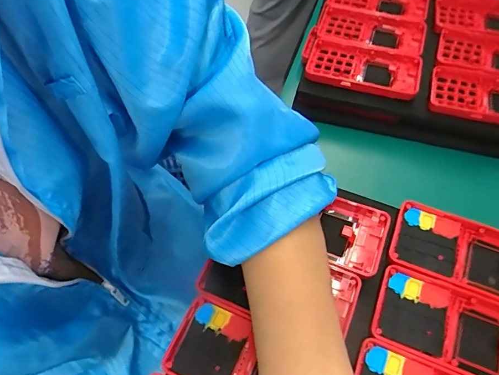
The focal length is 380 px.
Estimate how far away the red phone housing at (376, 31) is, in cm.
45.6
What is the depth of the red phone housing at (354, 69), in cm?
42.4
